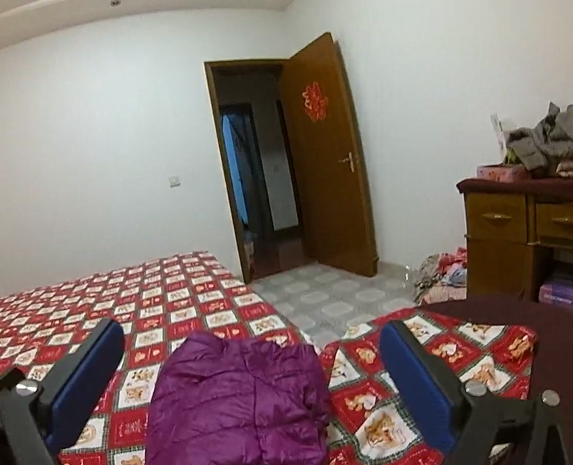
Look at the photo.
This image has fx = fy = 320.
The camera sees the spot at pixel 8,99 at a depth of 1.63 m.
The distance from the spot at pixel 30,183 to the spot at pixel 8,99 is 0.80 m.
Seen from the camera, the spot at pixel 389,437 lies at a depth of 0.30 m.
